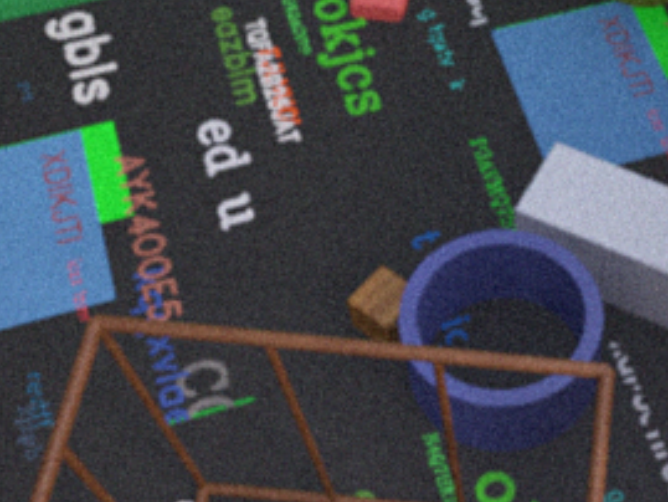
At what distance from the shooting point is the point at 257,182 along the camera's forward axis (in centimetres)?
65.7

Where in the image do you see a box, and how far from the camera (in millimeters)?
(639, 239), 548 millimeters

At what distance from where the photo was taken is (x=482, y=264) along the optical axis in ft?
1.88

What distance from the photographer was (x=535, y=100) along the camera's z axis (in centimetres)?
66.2

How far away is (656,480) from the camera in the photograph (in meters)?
0.53
